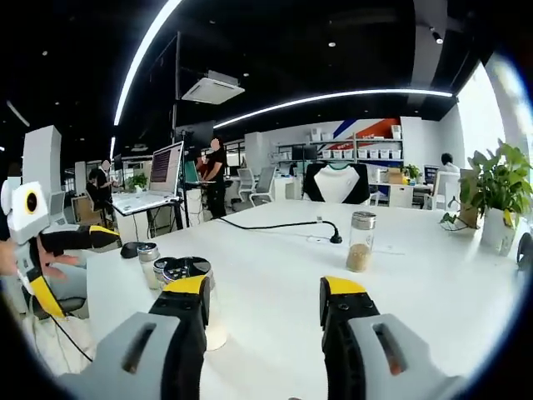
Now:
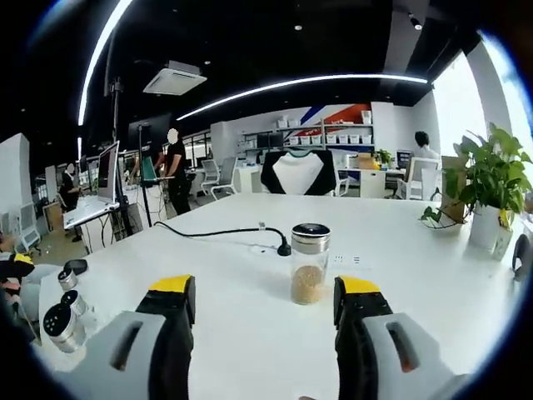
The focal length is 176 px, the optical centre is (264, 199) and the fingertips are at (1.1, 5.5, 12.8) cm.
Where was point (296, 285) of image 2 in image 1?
[351, 258]
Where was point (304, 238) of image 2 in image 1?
[361, 217]
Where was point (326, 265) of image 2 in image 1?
[371, 245]
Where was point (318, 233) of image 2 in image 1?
[371, 215]
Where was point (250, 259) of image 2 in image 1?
[308, 246]
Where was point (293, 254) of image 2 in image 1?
[349, 235]
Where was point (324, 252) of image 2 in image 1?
[372, 230]
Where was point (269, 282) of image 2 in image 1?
[328, 260]
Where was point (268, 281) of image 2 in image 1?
[325, 261]
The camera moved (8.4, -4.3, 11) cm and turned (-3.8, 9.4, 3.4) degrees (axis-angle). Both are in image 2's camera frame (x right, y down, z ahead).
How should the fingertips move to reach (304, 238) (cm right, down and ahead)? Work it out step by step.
Same point in image 1: (361, 217)
Lens distortion: significant, but it mostly cancels in the depth
Without the rotation = (361, 217) rotated by (3.8, -9.4, -3.4) degrees = (326, 200)
Shift in y = 200 - 238 = -38 px
Pixels from centre = 200 - 199 = 1 px
Depth = (focal length × move down - pixels from centre × move ahead) / shift = (176 × (-4.3) - 1 × 11) / (-38) = (-756.8 - 11) / (-38) = -767.8 / (-38) = 20.2 cm
Right of the camera ≈ 4.8 cm
Down from the camera ≈ 4.7 cm
Offset = (right, down, depth) - fingertips = (4.8, 4.7, 20.2) - (1.1, 5.5, 12.8) = (3.7, -0.8, 7.4) cm
Between the fingers? no
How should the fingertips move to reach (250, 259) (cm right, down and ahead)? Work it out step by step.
Same point in image 1: (308, 246)
Lens distortion: too large to triangulate
Estimated depth ≈ 37.6 cm
Right of the camera ≈ -3.1 cm
Down from the camera ≈ 13.5 cm
Offset = (right, down, depth) - fingertips = (-3.1, 13.5, 37.6) - (1.1, 5.5, 12.8) = (-4.2, 8.0, 24.8) cm
Between the fingers? no
